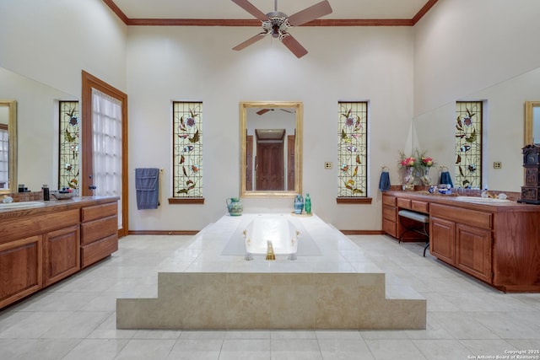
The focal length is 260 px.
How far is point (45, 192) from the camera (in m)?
2.639
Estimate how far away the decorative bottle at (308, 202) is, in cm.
399.4
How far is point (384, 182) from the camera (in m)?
4.168
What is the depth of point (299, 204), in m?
3.992
